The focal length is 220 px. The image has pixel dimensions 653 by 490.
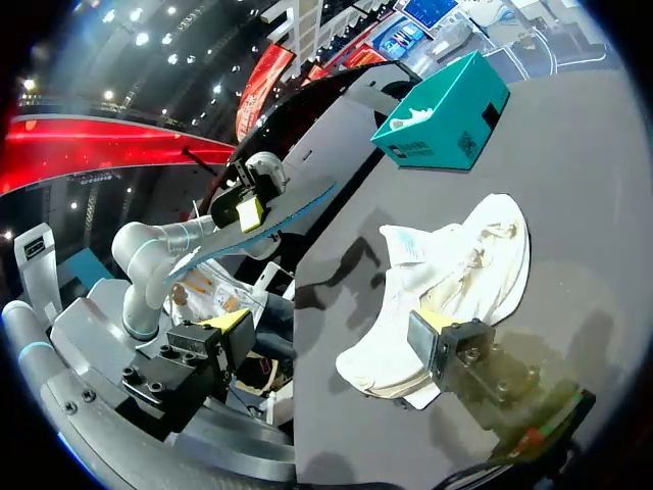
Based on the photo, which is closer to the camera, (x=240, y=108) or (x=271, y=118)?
(x=271, y=118)

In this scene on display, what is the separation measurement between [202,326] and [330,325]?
0.441 metres

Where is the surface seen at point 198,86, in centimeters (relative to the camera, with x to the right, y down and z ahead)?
(-329.2, -369.1, 366.6)

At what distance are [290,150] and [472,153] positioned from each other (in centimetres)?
243.3

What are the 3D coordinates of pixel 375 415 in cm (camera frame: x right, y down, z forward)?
(6.2, 25.0, 21.6)

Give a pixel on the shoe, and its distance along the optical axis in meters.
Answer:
(459, 271), 0.169 meters

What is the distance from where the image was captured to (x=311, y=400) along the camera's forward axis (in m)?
0.335

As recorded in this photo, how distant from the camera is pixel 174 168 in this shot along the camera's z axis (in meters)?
4.346

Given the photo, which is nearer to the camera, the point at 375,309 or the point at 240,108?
the point at 375,309

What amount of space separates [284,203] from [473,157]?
0.386m

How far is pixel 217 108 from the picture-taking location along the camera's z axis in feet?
14.143

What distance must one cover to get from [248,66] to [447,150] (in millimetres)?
6080

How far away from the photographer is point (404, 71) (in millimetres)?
2323

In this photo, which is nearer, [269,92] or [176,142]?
[176,142]

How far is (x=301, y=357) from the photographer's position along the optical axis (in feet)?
1.567

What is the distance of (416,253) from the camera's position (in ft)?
0.561

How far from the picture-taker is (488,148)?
13.22 inches

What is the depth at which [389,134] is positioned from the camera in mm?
512
